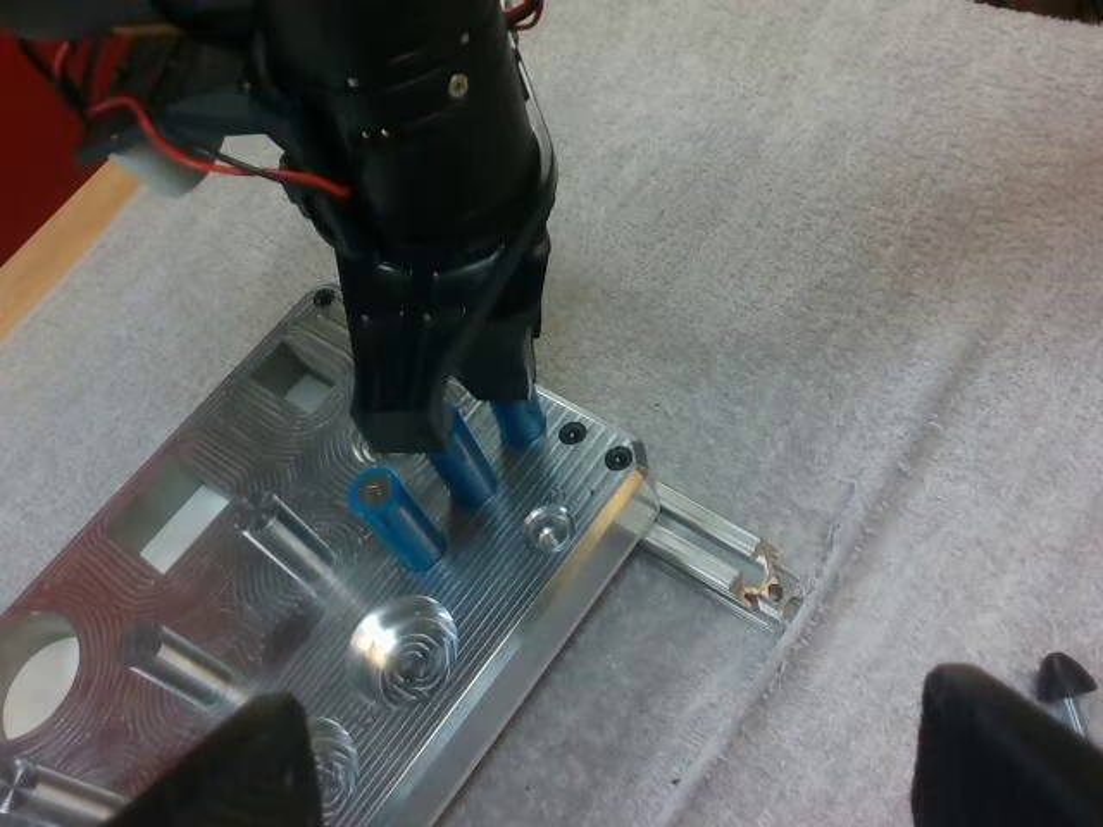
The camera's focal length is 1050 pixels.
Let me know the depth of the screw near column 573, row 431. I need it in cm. Looks like 39.8cm.
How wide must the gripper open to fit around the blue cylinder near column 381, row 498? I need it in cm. Around 1.6cm, I'd say.
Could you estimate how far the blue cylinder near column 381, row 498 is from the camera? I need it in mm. Approximately 346mm.
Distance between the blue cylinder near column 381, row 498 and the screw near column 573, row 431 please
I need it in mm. Straight line: 85mm.
